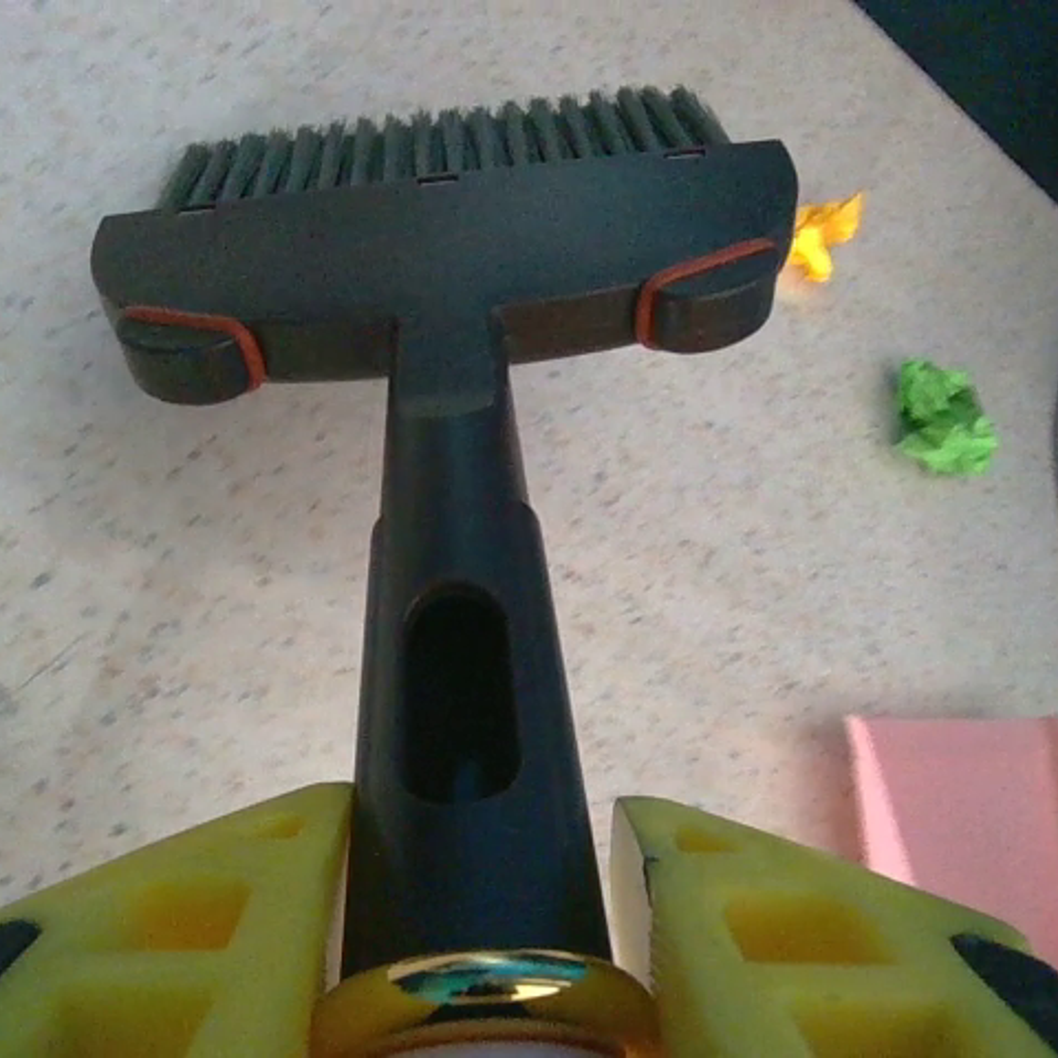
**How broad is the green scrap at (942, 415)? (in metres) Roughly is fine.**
0.04 m

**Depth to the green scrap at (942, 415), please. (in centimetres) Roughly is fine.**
38 cm

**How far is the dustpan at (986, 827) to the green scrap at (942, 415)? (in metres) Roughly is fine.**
0.18 m

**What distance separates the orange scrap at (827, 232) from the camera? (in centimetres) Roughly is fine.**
38 cm

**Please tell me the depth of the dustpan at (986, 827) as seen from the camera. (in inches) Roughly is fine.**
14 in

